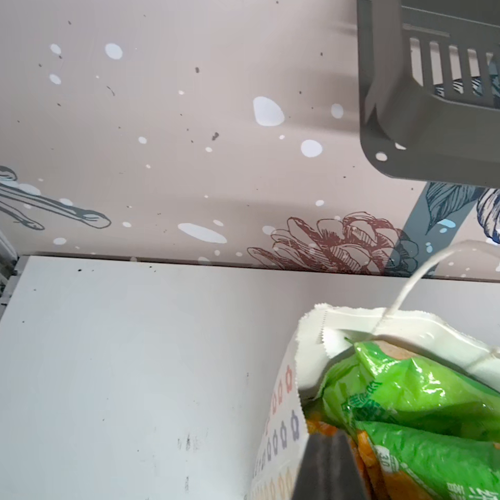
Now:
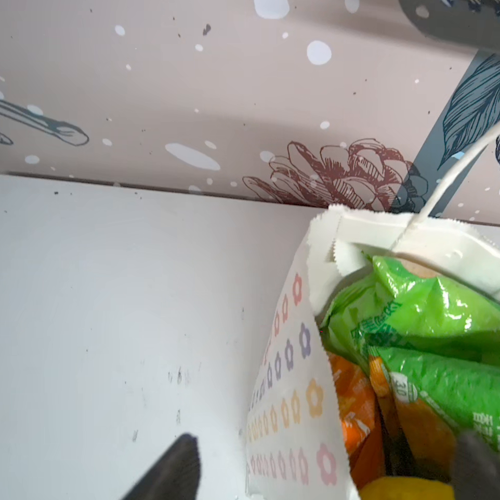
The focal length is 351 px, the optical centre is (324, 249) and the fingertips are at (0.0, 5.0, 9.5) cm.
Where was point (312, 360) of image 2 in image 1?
[300, 443]
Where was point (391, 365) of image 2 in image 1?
[375, 439]
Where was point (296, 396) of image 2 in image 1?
[289, 473]
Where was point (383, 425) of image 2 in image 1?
[373, 493]
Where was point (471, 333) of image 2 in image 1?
[445, 407]
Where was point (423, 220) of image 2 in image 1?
[395, 312]
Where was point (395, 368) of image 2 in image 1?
[378, 442]
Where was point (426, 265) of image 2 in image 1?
[404, 346]
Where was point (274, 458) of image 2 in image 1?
out of view
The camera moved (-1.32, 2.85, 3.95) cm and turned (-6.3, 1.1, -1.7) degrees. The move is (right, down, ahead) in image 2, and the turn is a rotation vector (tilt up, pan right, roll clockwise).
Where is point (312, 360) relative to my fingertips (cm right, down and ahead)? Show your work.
Match in image 1: (300, 443)
Lens distortion: small, but non-square pixels can throw off triangulation
Depth by eye: about 15.1 cm
Right of the camera: about -0.5 cm
Down from the camera: about 4.5 cm
From the fingertips = (right, down, depth) - fingertips = (-0.5, 4.5, 15.1) - (0.0, 5.0, 9.5) = (-0.5, -0.5, 5.6) cm
Would closing now pinch that exact spot? no
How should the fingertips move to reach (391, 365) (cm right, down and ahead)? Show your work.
Match in image 1: (375, 439)
Lens distortion: small
Without the rotation = (375, 439) rotated by (6.3, -1.1, 1.7) degrees = (361, 393)
Shift in x = 361 - 391 = -30 px
Pixels from centre = 361 - 324 = 37 px
Depth = (focal length * move right - pixels from centre * move ahead) / shift = (351 * (-1.32) - 37 * 3.95) / (-30) = (-463.32 - 146.15) / (-30) = -609.47 / (-30) = 20.3 cm
Right of the camera: about 3.9 cm
Down from the camera: about 6.3 cm
From the fingertips = (right, down, depth) - fingertips = (3.9, 6.3, 20.3) - (0.0, 5.0, 9.5) = (3.9, 1.3, 10.8) cm
Would closing now pinch that exact spot? no
